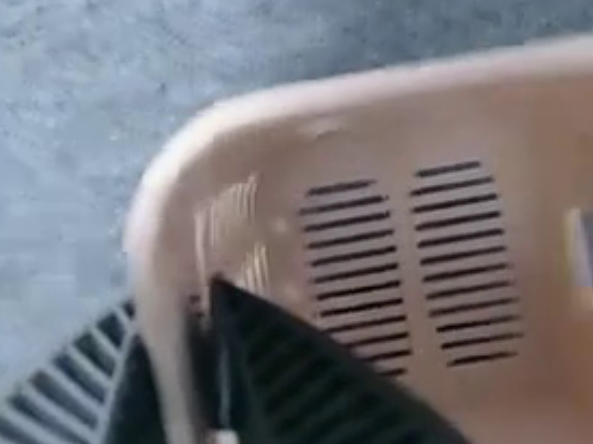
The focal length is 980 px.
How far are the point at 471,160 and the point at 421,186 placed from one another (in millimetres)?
13

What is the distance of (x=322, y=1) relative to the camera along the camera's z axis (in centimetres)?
26.9

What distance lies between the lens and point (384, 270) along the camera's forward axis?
0.239m

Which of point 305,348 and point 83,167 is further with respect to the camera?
point 83,167

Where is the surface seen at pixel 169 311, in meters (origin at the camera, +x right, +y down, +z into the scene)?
(-0.015, 0.011, 0.119)

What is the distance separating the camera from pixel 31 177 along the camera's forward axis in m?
0.286

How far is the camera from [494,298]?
0.238 meters

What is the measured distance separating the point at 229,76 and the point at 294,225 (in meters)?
0.059

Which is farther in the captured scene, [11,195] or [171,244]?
[11,195]

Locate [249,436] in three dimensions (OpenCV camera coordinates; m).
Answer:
(-0.005, 0.023, 0.108)

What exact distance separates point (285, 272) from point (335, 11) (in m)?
0.078

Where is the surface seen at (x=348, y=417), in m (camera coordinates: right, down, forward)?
(0.005, 0.020, 0.103)

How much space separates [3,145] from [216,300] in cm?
17.4

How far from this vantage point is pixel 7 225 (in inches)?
11.33

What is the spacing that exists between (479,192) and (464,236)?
0.44 inches

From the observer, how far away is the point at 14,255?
0.947 feet

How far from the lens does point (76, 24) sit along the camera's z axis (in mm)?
277

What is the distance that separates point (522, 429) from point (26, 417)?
143 millimetres

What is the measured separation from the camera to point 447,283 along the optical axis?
0.238 metres

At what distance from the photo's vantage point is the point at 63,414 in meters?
0.102
